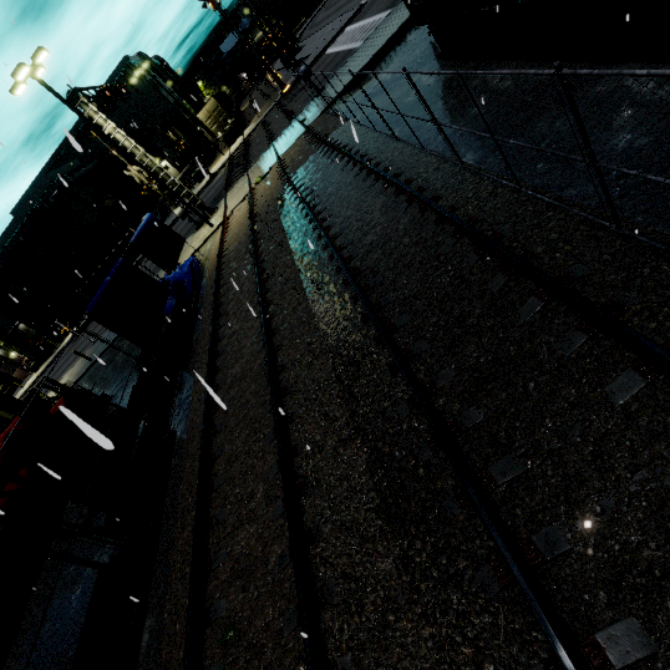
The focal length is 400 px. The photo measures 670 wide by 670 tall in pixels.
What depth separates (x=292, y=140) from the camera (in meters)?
22.2

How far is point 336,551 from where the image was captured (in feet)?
15.5

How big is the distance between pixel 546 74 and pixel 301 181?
12.9 meters

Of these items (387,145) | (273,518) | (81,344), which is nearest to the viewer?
(273,518)

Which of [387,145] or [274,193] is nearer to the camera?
[387,145]

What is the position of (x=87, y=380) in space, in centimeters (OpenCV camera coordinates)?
(-1471, 279, 2431)

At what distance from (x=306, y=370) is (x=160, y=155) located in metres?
58.1

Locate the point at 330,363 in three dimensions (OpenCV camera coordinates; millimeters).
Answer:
(-73, 539, 7387)

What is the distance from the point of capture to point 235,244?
681 inches

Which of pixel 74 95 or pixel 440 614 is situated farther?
pixel 74 95

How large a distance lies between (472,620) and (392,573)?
1000 millimetres

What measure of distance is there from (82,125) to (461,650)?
82.0 meters

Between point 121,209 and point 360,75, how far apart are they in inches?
1629

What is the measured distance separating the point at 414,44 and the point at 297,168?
7.56m

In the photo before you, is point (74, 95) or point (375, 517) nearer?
point (375, 517)

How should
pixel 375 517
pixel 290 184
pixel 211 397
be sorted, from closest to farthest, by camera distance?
pixel 375 517 < pixel 211 397 < pixel 290 184

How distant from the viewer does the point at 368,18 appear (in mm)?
30602

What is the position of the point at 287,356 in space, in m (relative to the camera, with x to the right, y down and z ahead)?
(-1.00, 0.48, 8.40)

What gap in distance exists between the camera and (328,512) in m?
5.19

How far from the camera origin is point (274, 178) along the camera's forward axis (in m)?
19.9

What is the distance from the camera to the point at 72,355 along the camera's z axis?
125ft

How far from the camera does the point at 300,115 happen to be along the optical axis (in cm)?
2487

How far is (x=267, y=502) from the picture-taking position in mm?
6161
